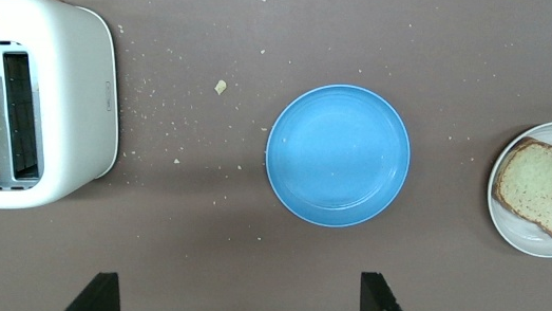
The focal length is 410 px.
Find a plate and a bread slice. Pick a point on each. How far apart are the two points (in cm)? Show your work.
Plate: at (338, 148), depth: about 57.8 cm
Bread slice: at (541, 184), depth: about 57.6 cm
Gap in the image plane: about 29.5 cm
Depth gap = 57.8 - 57.6 = 0.2 cm
Straight-line distance = sqrt(gap in the image plane^2 + depth gap^2) = sqrt(29.5^2 + 0.2^2) = 29.5 cm
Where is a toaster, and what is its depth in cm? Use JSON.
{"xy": [44, 50], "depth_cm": 40.0}
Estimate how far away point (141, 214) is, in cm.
58.9
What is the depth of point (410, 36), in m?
0.57
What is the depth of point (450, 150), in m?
0.59
